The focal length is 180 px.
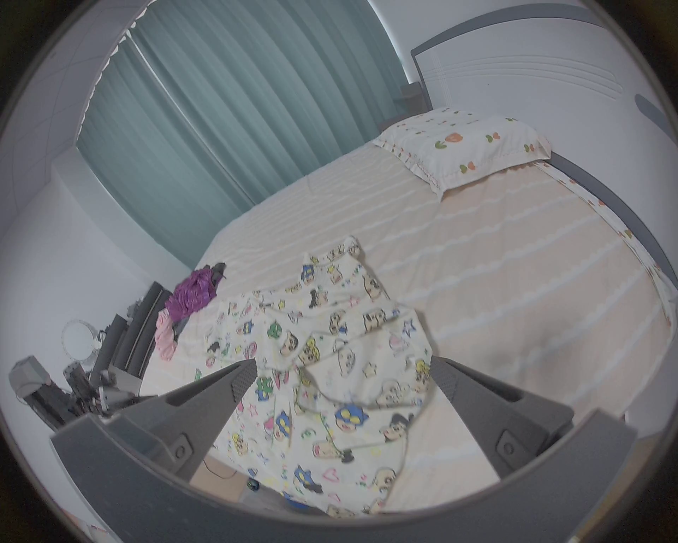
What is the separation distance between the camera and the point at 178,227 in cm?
176.3

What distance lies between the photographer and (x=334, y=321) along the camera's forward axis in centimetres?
31.1

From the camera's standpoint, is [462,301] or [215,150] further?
[215,150]

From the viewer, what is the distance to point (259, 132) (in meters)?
1.168

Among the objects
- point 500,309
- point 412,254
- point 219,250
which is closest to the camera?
point 500,309

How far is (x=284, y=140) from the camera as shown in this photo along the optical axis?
4.045 ft

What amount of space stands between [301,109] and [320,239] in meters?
1.258

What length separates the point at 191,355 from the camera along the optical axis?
499 millimetres

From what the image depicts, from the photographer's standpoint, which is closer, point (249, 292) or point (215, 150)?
point (249, 292)

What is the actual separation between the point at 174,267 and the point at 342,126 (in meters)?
2.755

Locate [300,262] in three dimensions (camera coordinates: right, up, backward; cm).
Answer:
(-10.7, 2.7, -50.7)

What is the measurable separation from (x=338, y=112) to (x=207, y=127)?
1091 millimetres

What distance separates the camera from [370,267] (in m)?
0.370

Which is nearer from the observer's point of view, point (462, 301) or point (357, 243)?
point (462, 301)

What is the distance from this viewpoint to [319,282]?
39.4 centimetres

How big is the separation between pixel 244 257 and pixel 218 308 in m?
0.262

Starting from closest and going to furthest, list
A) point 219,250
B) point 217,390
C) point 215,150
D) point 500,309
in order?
point 217,390
point 500,309
point 219,250
point 215,150

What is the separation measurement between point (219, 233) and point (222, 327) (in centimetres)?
133.8

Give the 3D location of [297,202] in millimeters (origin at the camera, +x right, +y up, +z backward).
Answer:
(-205, 342, -863)

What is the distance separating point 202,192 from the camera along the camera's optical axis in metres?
1.478

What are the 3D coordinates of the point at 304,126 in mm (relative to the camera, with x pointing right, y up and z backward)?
(-264, 1114, -1166)

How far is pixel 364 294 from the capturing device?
31.1cm

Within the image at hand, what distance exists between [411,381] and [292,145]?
163.6 cm
